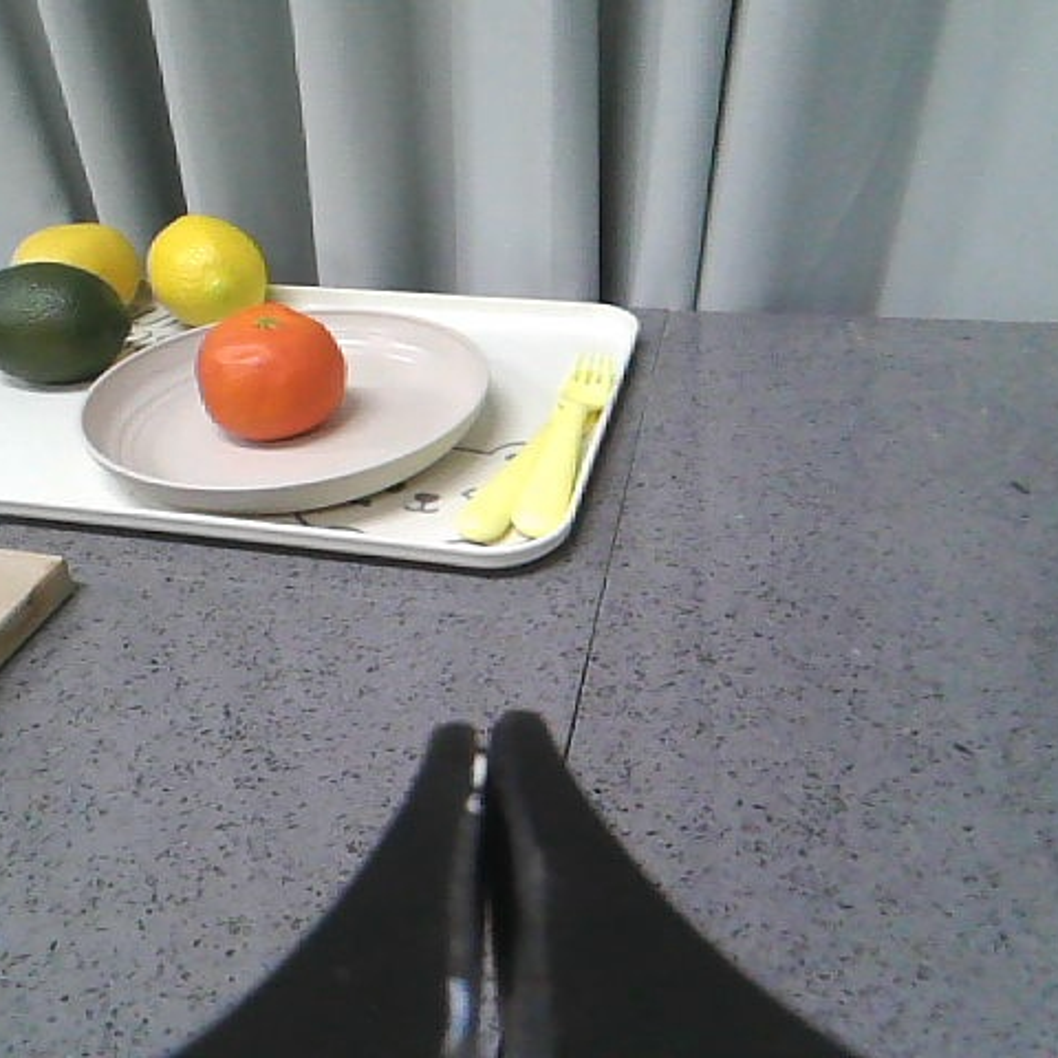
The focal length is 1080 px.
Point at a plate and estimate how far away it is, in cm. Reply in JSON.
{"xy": [415, 391], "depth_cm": 57.7}
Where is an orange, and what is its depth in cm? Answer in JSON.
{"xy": [270, 369], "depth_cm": 50.3}
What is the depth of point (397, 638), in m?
0.41
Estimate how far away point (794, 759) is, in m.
0.35
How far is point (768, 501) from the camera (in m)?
0.48
